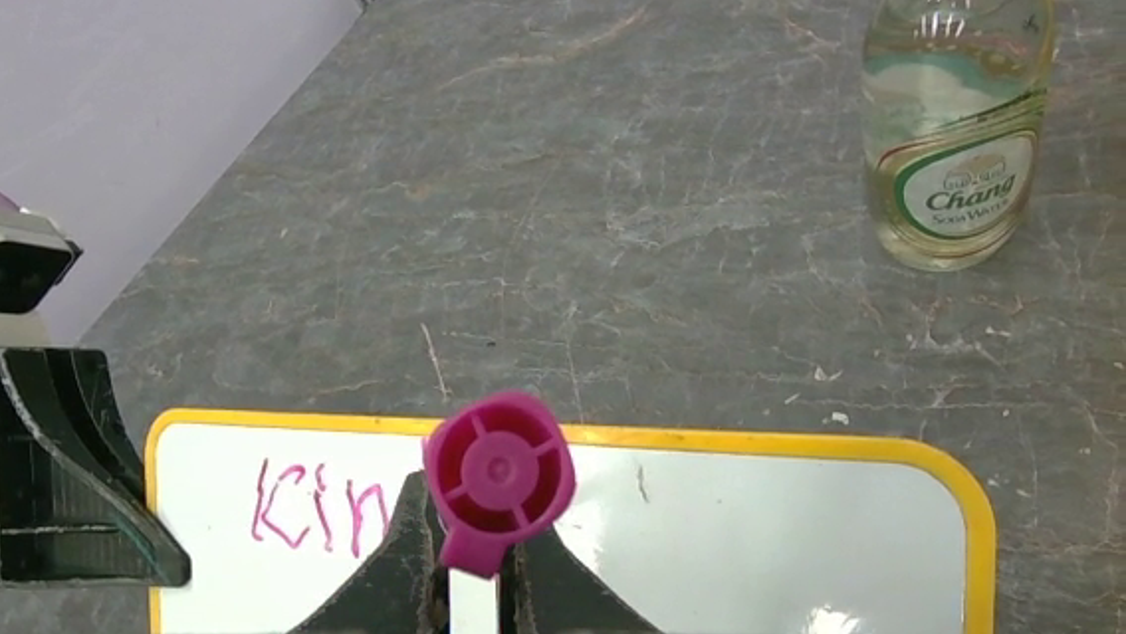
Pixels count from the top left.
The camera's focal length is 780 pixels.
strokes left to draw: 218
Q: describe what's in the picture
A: A gripper holds a magenta-ended marker over a yellow-framed whiteboard with pink handwriting, with a Chang soda water bottle on the grey marble-look surface behind and a black mechanical part at the left edge.
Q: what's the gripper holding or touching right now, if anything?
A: It's holding what looks like a marker with a white body and a magenta end.
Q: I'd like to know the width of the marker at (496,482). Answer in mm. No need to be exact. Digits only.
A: 16
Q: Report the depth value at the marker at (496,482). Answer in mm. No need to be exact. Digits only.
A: 88
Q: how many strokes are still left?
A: 218 strokes
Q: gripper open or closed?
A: Closed on an object
